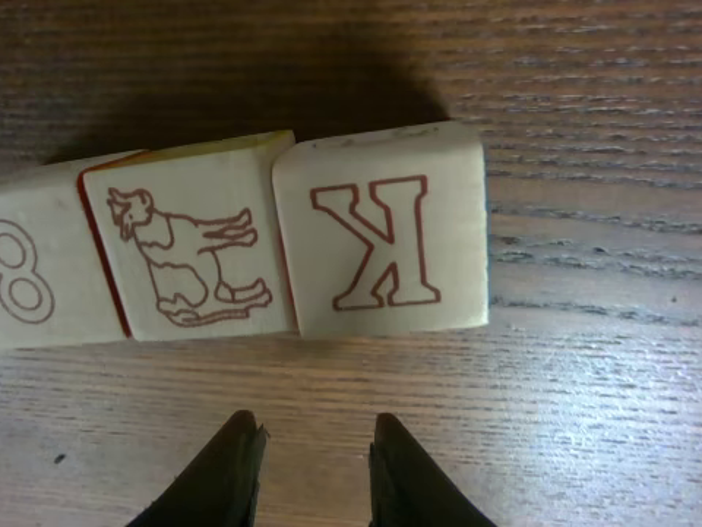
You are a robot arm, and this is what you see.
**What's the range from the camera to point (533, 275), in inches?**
Estimated at 4.1 inches.

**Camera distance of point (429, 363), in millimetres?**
The depth is 113 millimetres.

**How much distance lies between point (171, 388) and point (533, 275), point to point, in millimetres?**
I get 92 millimetres.

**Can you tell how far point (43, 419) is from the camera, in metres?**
Close to 0.127 metres.

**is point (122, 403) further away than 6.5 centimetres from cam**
yes

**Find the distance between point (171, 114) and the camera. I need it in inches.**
Close to 3.8 inches.

